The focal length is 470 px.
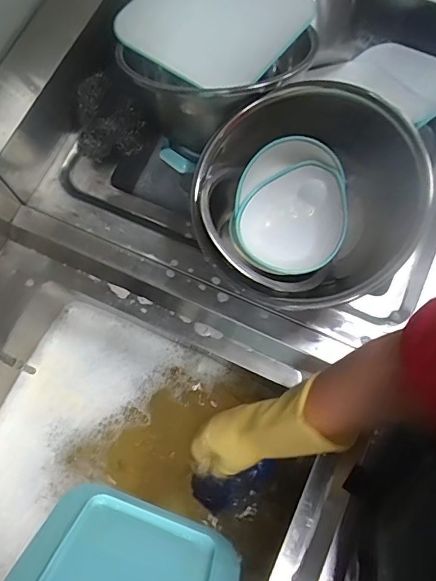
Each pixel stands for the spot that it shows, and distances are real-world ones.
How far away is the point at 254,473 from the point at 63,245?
1.327ft

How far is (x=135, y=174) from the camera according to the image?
35.64 inches

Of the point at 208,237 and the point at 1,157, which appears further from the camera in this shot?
the point at 1,157

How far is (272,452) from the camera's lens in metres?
0.54

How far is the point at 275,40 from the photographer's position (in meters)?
0.93

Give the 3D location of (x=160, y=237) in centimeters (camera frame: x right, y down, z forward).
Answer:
(-7.7, -7.1, 63.1)

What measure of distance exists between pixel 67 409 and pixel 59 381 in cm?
4.2

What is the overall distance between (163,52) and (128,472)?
931 mm

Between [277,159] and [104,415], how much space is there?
1.397ft

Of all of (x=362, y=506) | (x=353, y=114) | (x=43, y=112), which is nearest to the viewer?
(x=362, y=506)

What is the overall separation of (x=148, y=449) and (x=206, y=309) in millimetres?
227

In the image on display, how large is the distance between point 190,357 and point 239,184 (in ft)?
0.86

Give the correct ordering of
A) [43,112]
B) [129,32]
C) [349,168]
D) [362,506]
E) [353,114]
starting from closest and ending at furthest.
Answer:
[362,506] < [353,114] < [349,168] < [43,112] < [129,32]

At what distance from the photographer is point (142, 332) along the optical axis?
2.319 feet

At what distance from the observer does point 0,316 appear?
0.62 m

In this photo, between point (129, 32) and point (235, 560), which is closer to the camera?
point (235, 560)

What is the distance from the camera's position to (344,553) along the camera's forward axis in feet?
1.62

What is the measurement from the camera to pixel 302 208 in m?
0.58

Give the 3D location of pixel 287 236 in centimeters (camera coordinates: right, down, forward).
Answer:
(8.6, -6.7, 58.0)

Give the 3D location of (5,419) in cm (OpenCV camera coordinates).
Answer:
(-30.2, 18.3, 65.7)

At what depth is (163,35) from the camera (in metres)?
1.04

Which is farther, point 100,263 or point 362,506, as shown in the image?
point 100,263

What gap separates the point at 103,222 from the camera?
636 millimetres
